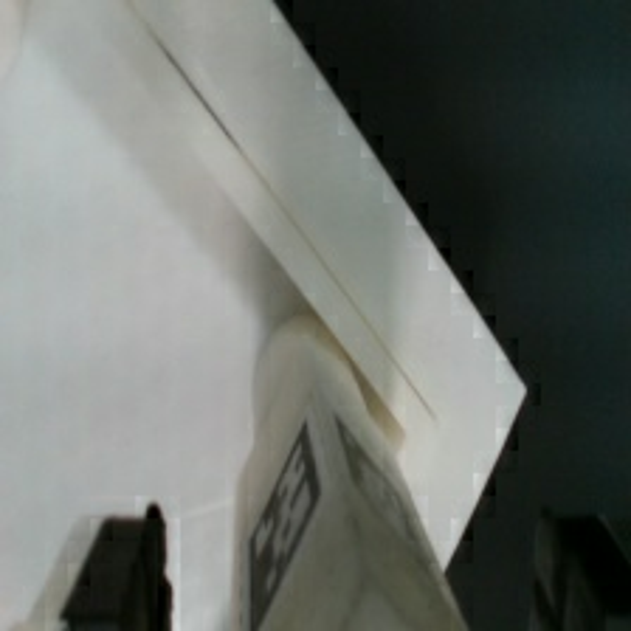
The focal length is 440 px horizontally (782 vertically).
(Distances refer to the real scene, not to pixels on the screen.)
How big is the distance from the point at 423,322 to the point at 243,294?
5.4cm

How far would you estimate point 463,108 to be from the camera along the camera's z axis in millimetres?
142

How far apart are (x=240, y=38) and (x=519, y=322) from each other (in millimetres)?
109

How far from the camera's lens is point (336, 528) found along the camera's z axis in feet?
0.225

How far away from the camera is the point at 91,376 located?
0.132 metres

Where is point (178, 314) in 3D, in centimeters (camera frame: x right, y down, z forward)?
(-4.2, 0.1, 13.4)

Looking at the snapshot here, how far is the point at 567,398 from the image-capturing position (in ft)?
0.538

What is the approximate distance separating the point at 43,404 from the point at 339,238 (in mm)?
92

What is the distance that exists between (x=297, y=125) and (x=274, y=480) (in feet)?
0.157

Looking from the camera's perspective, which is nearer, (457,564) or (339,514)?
(339,514)

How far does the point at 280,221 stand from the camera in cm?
11.1

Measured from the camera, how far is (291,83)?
0.350 ft

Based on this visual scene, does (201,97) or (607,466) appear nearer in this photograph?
(201,97)

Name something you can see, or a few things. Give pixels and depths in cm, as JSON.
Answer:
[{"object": "leg", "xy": [339, 480], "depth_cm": 7.5}]

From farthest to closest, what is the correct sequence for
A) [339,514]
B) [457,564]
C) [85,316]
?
[457,564] > [85,316] > [339,514]

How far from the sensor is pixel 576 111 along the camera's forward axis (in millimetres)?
149

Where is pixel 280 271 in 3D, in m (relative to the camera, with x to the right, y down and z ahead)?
(-0.012, -0.007, 0.137)

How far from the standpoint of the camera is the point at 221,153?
0.349 feet
